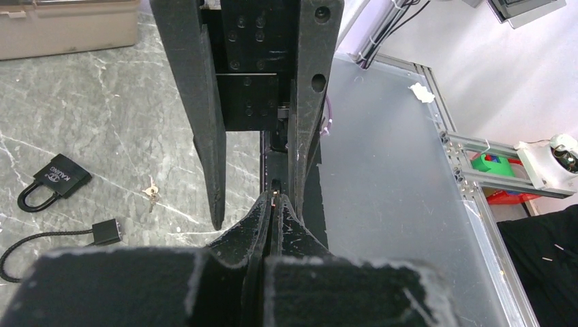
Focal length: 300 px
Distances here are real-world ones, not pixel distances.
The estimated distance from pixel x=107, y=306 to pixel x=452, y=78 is 128.9 cm.
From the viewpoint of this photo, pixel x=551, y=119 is 128.6 cm away.
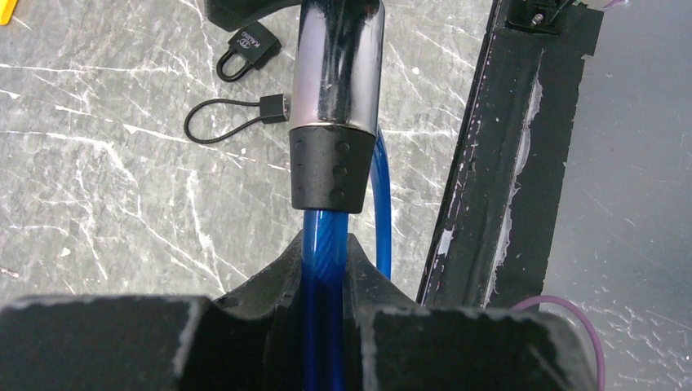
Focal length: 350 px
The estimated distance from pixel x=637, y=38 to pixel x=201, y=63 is 56.5 cm.
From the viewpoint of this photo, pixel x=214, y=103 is 46.9 cm away.
